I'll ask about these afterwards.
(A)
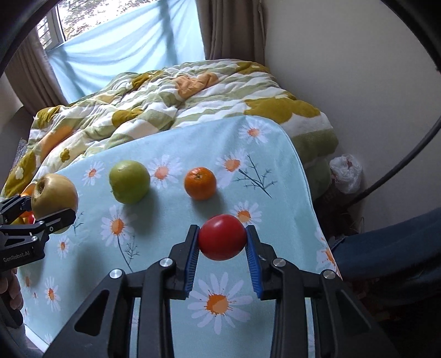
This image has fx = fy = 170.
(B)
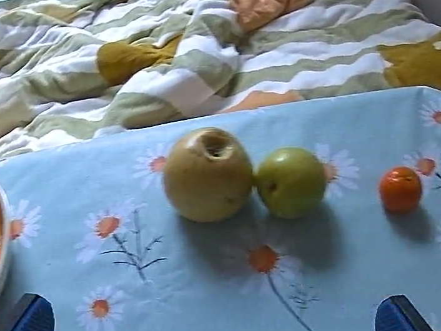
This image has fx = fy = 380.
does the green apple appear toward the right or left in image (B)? right
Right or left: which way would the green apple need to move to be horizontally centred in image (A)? right
